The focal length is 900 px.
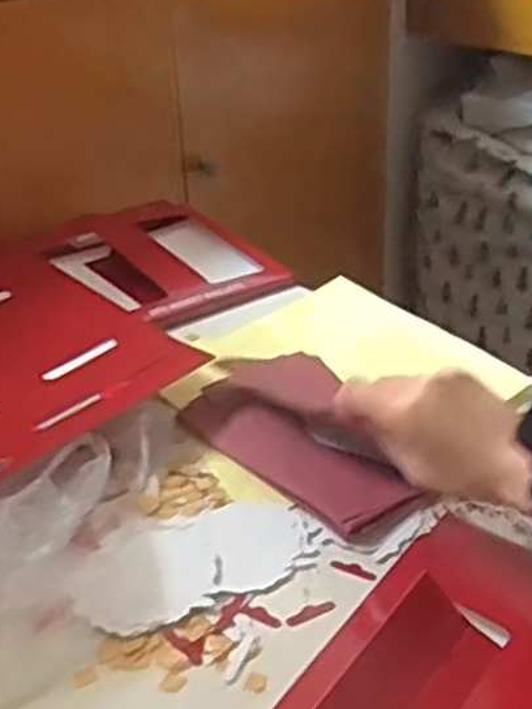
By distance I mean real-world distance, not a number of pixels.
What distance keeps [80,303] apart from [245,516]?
257mm

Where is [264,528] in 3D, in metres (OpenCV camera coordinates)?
(0.000, 0.107, 0.560)

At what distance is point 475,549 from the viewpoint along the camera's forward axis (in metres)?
0.542

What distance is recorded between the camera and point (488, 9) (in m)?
1.311

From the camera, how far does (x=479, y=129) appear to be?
1366mm

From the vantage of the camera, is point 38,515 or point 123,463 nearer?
point 38,515

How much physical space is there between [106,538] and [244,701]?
5.61 inches

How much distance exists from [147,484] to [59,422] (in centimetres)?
6.8

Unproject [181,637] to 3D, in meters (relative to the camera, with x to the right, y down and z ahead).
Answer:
(-0.044, 0.152, 0.497)

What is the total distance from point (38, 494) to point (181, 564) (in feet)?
0.296

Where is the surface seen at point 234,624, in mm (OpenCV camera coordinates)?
(-16, 148, 502)

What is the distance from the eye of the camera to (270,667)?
0.480 metres

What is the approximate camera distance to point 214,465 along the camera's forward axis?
0.615 metres

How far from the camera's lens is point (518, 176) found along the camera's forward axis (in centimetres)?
133.0

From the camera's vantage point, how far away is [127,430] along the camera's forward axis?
0.625 meters

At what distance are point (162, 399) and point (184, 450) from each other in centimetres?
6.4

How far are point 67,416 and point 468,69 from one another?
1008 millimetres

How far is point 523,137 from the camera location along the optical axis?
1.332m

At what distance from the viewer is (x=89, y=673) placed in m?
0.483
